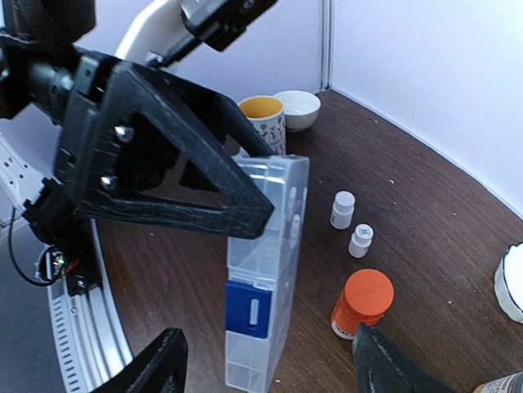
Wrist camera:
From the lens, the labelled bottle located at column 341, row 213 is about 15.9 inches away.
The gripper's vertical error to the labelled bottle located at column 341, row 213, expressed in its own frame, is 4.0 inches down.
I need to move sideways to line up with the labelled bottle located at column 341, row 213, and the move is 4.4 inches to the right.
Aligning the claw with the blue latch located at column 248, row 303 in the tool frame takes 0.4 inches to the left and 0.0 inches up.
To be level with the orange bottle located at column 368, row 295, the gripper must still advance 5.0 inches.
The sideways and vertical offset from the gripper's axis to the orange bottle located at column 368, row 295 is 3.9 inches to the right and 4.1 inches down.
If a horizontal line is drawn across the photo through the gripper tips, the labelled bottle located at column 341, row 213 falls above it.
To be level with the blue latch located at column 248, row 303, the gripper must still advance 0.8 inches.
